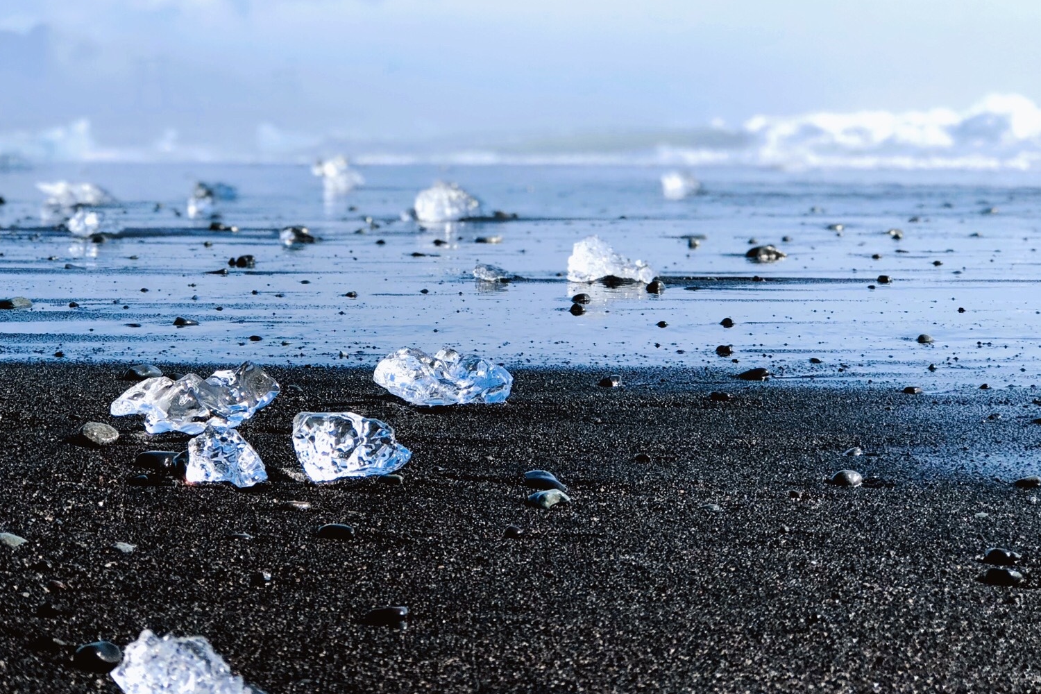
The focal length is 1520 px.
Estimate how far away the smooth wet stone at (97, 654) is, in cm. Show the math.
Edges: (72, 657), (122, 657)
True size ≈ 11.8 cm
Size in the image = 122 - 72 = 50 px
Depth = focal length · true size / size in the image = 1520 · 11.8 / 50 = 358.7 cm
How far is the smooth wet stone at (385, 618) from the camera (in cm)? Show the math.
Edges: (363, 617), (407, 617)
True size ≈ 11.4 cm
Size in the image = 407 - 363 = 44 px
Depth = focal length · true size / size in the image = 1520 · 11.4 / 44 = 393.8 cm
